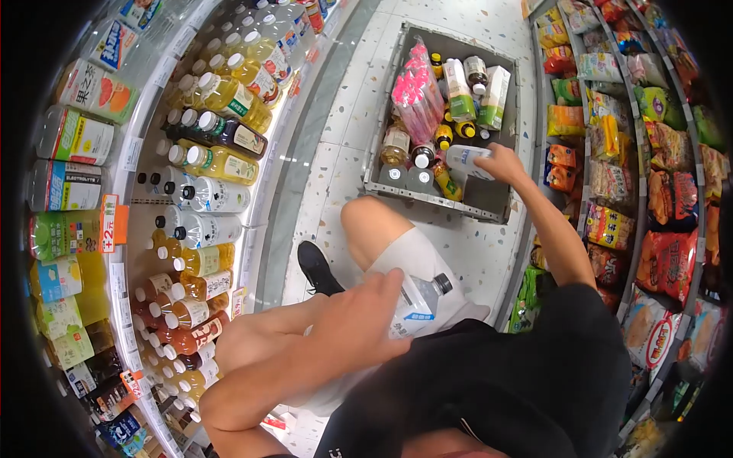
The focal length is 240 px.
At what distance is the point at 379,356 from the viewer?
266mm

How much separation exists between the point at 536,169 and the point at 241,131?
3.541 feet

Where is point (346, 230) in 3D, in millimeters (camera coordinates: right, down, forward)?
(-88, -3, 618)

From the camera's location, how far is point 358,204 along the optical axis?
23.67 inches

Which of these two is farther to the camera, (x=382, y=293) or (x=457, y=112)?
(x=457, y=112)

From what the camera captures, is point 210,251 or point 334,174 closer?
point 210,251

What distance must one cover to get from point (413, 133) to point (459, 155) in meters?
0.150

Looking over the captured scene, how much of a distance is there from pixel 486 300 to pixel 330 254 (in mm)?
682

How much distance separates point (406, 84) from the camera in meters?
0.473

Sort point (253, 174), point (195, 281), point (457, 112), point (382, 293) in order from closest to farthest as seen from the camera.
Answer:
point (382, 293) → point (195, 281) → point (253, 174) → point (457, 112)

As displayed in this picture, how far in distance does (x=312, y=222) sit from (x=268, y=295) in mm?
368

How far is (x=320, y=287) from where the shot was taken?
2.534 feet

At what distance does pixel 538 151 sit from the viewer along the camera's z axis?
0.827m

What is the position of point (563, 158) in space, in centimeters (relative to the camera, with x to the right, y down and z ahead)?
(73.7, -29.6, 69.5)

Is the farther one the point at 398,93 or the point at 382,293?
the point at 398,93

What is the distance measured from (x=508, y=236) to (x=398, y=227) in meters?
0.596

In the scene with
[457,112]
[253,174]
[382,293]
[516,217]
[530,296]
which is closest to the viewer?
[382,293]

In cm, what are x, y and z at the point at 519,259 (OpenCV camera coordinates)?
(59.5, 11.6, 86.5)

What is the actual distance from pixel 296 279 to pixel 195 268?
462mm

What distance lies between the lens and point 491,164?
50.5 cm

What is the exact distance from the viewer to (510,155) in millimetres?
481

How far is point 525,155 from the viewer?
865 millimetres

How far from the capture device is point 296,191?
2.803 feet
